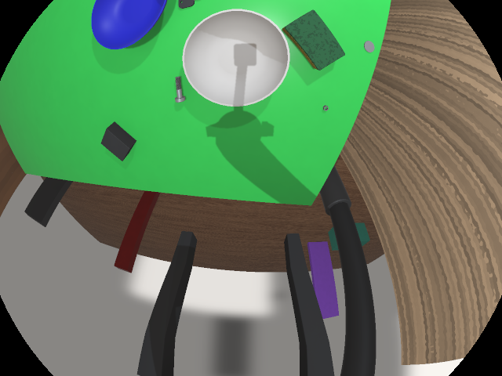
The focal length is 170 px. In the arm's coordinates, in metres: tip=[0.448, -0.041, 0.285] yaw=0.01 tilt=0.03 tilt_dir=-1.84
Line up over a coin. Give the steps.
Coin: at (369, 46)
Going straight down, the gripper lands at: (249, 109)
Gap right in the picture ≈ 0.214 m
Gap up in the picture ≈ 0.158 m
Picture right, in the arm's axes = (cos(yaw), sin(yaw)) = (cos(0.01), sin(0.01)) = (1.000, 0.010)
Picture up, in the arm's axes = (-sin(yaw), cos(yaw)) = (-0.010, 1.000)
Move = gap right × picture right + gap up × picture up = 0.214 × (1.000, 0.010) + 0.158 × (-0.010, 1.000) = (0.212, 0.160) m
Goal = tip + move = (0.448, -0.041) + (0.212, 0.160) = (0.660, 0.119) m
Length of the move = √(0.212² + 0.160²) = 0.266 m
Lined up already (within 0.02 m)? 0.266 ≥ 0.02, so no
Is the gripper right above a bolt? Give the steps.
Bolt: at (179, 91)
Going straight down, the gripper lands at: (249, 109)
Gap right in the picture ≈ -0.123 m
Gap up in the picture ≈ 0.049 m
Picture right, in the arm's axes = (cos(yaw), sin(yaw)) = (cos(0.01), sin(0.01)) = (1.000, 0.010)
Picture up, in the arm's axes = (-sin(yaw), cos(yaw)) = (-0.010, 1.000)
Move = gap right × picture right + gap up × picture up = -0.123 × (1.000, 0.010) + 0.049 × (-0.010, 1.000) = (-0.123, 0.048) m
Goal = tip + move = (0.448, -0.041) + (-0.123, 0.048) = (0.325, 0.007) m
Length of the move = √((-0.123)² + 0.048²) = 0.132 m
Lined up (within 0.02 m)? 0.132 ≥ 0.02, so no
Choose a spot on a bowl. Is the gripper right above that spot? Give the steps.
Bowl: at (236, 57)
Going straight down, the gripper lands at: (249, 109)
Gap right in the picture ≈ -0.019 m
Gap up in the picture ≈ 0.098 m
Picture right, in the arm's axes = (cos(yaw), sin(yaw)) = (cos(0.01), sin(0.01)) = (1.000, 0.010)
Picture up, in the arm's axes = (-sin(yaw), cos(yaw)) = (-0.010, 1.000)
Move = gap right × picture right + gap up × picture up = -0.019 × (1.000, 0.010) + 0.098 × (-0.010, 1.000) = (-0.020, 0.098) m
Goal = tip + move = (0.448, -0.041) + (-0.020, 0.098) = (0.428, 0.057) m
Length of the move = √((-0.020)² + 0.098²) = 0.100 m
Lined up (within 0.02 m)? 0.100 ≥ 0.02, so no
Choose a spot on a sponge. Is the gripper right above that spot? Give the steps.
Sponge: at (314, 40)
Going straight down, the gripper lands at: (249, 109)
Gap right in the picture ≈ 0.099 m
Gap up in the picture ≈ 0.137 m
Picture right, in the arm's axes = (cos(yaw), sin(yaw)) = (cos(0.01), sin(0.01)) = (1.000, 0.010)
Picture up, in the arm's axes = (-sin(yaw), cos(yaw)) = (-0.010, 1.000)
Move = gap right × picture right + gap up × picture up = 0.099 × (1.000, 0.010) + 0.137 × (-0.010, 1.000) = (0.098, 0.138) m
Goal = tip + move = (0.448, -0.041) + (0.098, 0.138) = (0.546, 0.097) m
Length of the move = √(0.098² + 0.138²) = 0.169 m
Lined up (within 0.02 m)? 0.169 ≥ 0.02, so no
